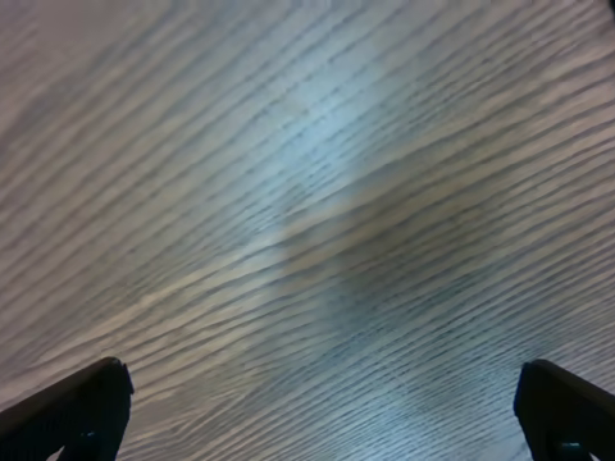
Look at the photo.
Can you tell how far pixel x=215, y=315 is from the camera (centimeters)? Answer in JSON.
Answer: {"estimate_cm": 22.7}
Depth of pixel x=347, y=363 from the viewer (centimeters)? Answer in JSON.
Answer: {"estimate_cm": 22.1}
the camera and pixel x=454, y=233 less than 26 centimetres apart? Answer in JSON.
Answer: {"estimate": true}
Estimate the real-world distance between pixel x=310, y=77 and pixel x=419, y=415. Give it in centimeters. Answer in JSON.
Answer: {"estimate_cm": 18.4}
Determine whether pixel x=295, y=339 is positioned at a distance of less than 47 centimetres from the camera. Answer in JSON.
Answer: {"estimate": true}
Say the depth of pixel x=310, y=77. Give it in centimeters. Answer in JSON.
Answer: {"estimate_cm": 20.1}
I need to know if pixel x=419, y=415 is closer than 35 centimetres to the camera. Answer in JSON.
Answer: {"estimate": true}
